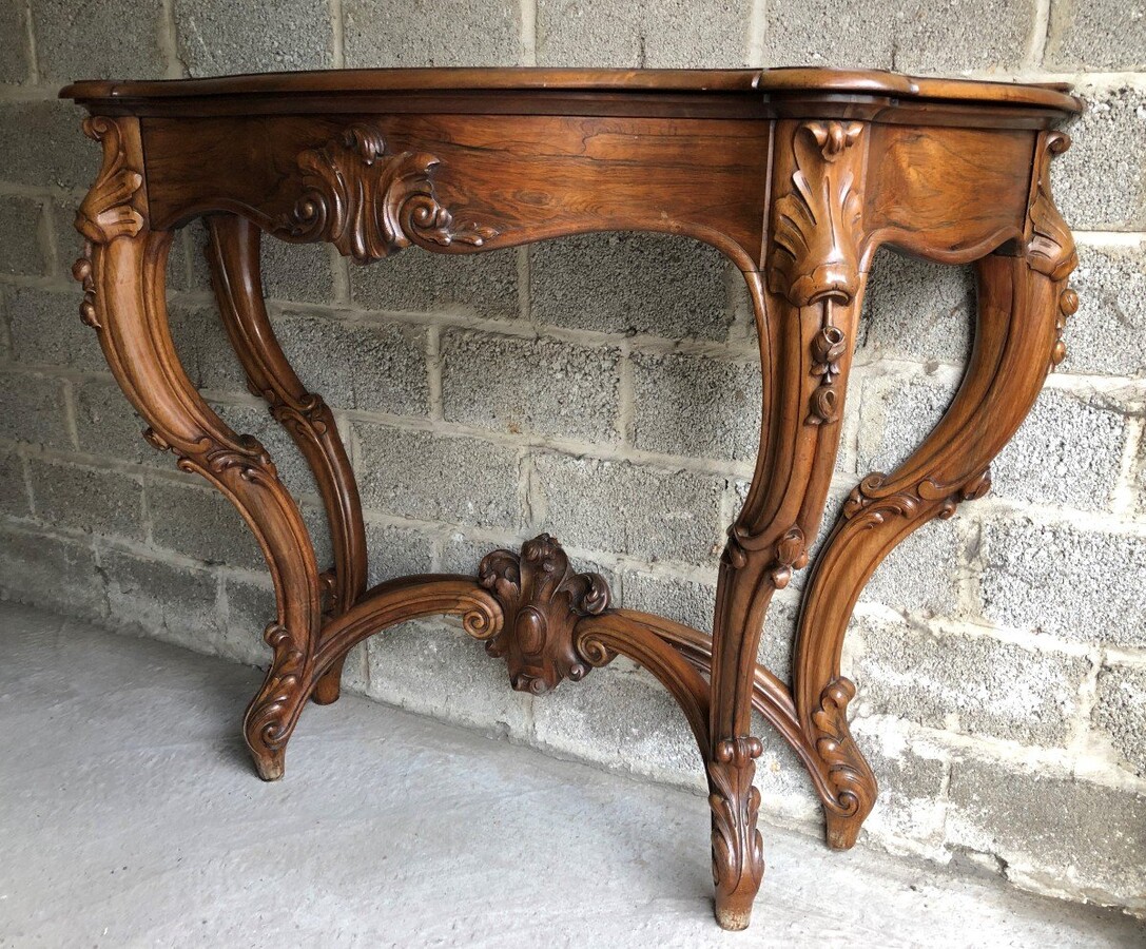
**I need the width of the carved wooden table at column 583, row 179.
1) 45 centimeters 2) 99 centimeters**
2

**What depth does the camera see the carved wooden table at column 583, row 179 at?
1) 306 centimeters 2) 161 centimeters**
2

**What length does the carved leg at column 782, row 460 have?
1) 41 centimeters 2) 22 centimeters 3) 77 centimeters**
3

